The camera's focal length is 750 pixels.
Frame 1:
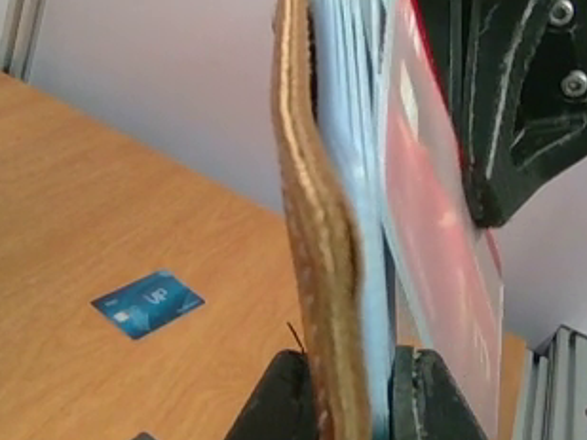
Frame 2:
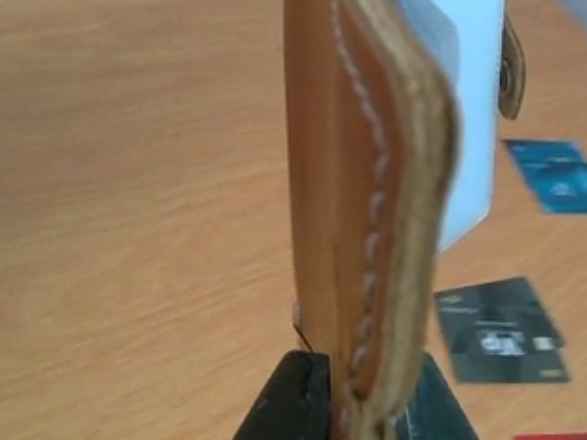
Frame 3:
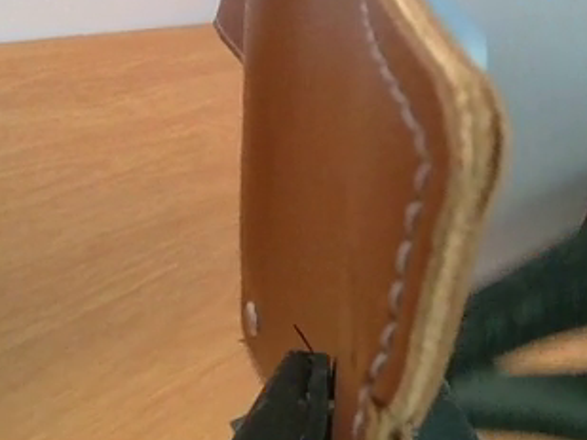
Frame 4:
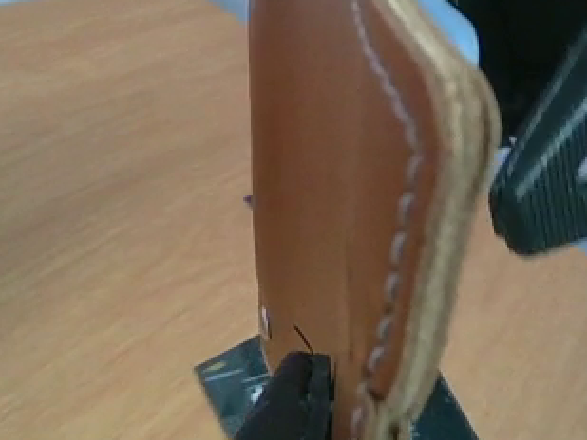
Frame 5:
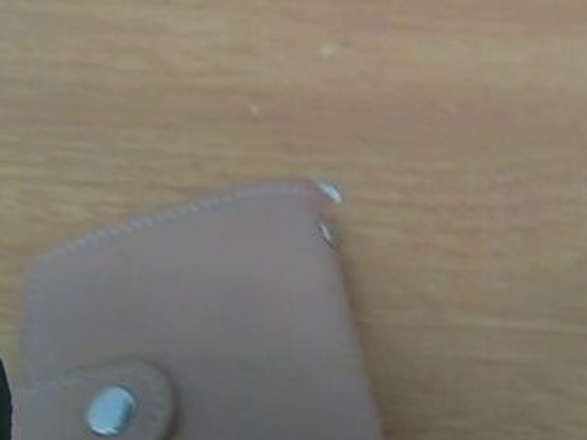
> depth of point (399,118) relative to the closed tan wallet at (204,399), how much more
~6.2 cm.
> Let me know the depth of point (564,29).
~23.5 cm.
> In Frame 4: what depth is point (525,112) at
~19.8 cm.
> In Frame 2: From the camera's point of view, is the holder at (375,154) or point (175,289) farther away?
Point (175,289).
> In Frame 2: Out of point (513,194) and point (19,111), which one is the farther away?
Point (513,194).
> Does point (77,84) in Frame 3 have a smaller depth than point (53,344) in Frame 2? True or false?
False.
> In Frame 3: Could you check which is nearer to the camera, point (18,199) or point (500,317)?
Point (500,317).
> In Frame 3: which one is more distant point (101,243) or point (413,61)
Point (101,243).
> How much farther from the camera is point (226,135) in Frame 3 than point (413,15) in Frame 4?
68.4 cm.
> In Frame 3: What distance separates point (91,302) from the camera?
~52.3 cm.
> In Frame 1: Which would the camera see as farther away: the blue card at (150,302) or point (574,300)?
Point (574,300).
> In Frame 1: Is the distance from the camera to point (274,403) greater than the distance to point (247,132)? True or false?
False.
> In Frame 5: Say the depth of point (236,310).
~17.4 cm.
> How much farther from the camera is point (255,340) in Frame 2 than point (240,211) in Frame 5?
21.4 cm.
